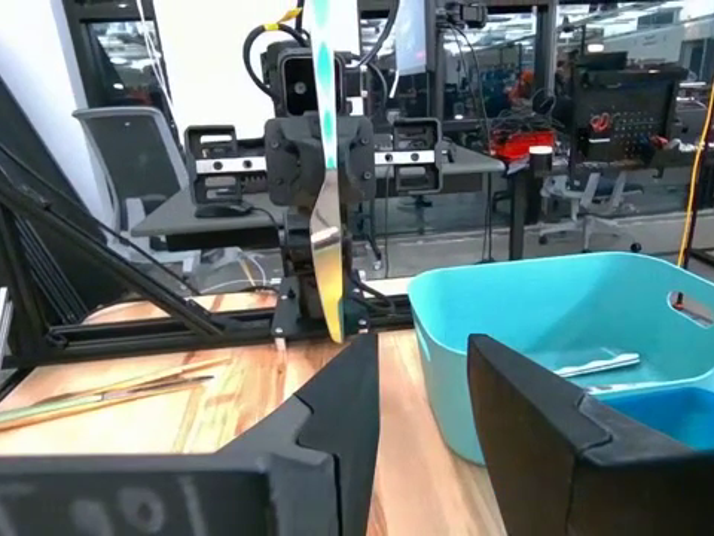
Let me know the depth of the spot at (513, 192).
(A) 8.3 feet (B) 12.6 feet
(A) 8.3 feet
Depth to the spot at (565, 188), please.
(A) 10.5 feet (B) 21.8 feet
(A) 10.5 feet
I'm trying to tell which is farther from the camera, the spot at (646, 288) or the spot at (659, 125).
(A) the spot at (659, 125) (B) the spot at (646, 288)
(A) the spot at (659, 125)
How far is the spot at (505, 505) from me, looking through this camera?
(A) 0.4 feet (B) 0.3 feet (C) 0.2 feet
(B) 0.3 feet
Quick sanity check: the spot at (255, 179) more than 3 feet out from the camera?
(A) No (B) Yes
(A) No
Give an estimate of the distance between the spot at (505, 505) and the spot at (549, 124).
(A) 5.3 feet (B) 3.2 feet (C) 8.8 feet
(C) 8.8 feet
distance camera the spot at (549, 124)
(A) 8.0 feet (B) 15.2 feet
(A) 8.0 feet
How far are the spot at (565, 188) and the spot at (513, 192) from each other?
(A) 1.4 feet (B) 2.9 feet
(B) 2.9 feet
